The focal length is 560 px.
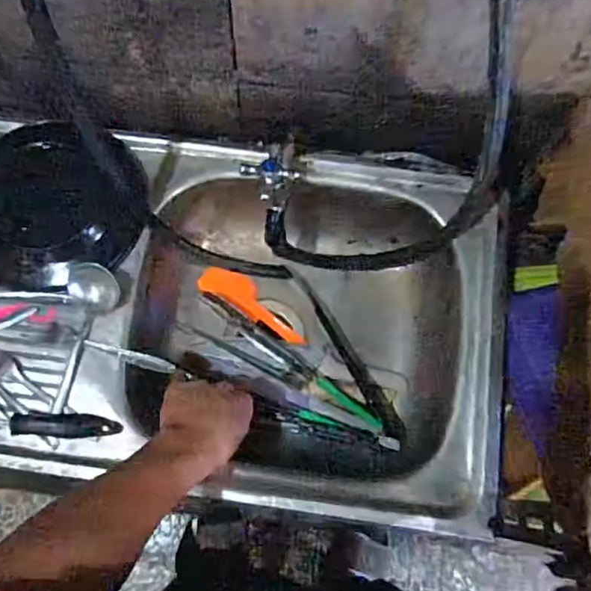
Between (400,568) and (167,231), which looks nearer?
(167,231)

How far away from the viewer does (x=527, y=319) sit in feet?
2.160

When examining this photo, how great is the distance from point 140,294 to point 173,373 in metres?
0.104

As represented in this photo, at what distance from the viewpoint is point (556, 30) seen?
48.7 cm

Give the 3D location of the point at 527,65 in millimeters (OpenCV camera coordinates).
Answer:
(203, -200, 523)

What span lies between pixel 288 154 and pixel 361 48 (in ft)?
0.502

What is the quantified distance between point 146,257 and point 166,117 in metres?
0.162

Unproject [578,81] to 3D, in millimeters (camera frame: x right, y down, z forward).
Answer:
(256, -191, 541)

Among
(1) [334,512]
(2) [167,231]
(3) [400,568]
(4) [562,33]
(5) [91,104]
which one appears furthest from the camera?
(3) [400,568]

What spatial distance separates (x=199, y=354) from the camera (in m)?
0.707

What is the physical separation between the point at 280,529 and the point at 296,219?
0.394 metres

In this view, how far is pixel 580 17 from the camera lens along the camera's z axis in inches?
18.69

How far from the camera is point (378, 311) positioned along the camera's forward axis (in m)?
0.749

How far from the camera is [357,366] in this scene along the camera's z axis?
69.7 cm

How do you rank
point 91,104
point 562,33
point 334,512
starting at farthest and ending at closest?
point 91,104, point 334,512, point 562,33

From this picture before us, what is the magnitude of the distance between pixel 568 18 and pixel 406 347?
15.32 inches

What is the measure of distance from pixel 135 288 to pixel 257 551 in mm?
315

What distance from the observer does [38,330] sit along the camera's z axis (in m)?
0.611

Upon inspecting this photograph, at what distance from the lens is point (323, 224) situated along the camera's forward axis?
2.489ft

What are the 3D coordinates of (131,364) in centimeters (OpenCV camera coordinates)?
(-18.3, 8.0, 60.7)

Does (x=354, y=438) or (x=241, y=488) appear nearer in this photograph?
(x=241, y=488)

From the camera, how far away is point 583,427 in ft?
1.471
